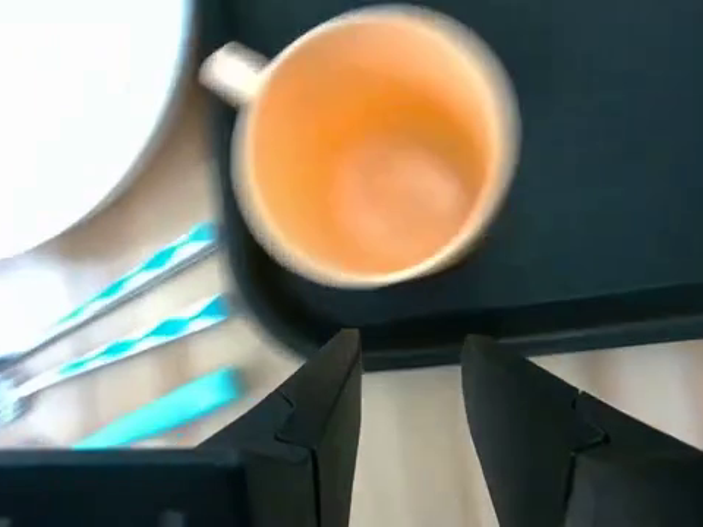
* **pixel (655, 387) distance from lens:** 20.3 cm
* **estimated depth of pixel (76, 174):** 28.6 cm
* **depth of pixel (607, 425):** 6.2 cm
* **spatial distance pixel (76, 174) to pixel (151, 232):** 6.2 cm
